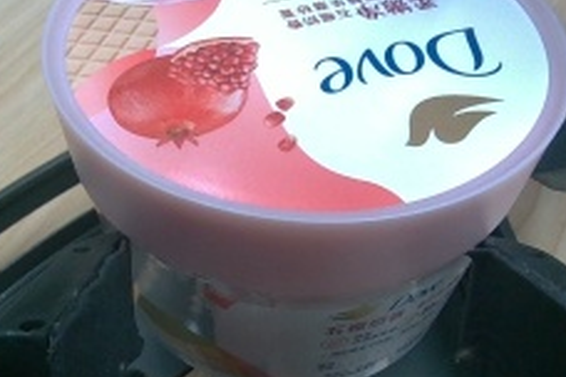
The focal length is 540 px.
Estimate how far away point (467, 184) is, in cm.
7.0
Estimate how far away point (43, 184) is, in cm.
16.6
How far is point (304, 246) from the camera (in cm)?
7.0
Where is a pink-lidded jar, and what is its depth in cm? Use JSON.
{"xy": [311, 100], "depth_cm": 8.0}
